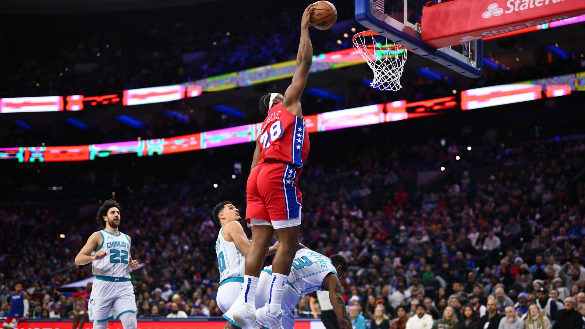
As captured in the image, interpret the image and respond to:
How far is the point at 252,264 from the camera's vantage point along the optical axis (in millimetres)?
4793

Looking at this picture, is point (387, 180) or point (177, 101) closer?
point (387, 180)

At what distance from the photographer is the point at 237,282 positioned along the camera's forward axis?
6.20 metres

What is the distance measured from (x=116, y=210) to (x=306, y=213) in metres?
15.7

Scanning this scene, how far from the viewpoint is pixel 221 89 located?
28172mm

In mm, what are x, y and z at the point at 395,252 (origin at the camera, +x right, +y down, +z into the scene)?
(3148, 2666, 17938)

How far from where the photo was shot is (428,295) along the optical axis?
14.3 m

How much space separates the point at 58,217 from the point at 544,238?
2478cm

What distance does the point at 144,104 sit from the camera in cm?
2964

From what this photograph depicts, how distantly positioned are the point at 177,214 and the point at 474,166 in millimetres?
13369

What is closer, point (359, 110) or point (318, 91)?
point (359, 110)

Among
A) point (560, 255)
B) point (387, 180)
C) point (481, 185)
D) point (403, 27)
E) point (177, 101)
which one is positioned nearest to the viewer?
point (403, 27)

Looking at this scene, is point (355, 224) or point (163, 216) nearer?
point (355, 224)

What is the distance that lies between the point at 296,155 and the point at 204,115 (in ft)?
91.8

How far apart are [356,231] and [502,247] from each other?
192 inches

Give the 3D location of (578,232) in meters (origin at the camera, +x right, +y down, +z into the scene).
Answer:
(7.63, 1.81, 15.70)

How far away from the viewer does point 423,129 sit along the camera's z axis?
89.9 feet

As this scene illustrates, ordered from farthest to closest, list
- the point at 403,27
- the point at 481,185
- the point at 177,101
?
the point at 177,101
the point at 481,185
the point at 403,27

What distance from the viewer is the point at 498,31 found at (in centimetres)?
653

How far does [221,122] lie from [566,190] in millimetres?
16182

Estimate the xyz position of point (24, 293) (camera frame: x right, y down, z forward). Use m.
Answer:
(-6.56, 3.16, 14.45)

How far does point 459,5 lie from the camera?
6660 mm

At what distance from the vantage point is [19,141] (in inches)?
1220
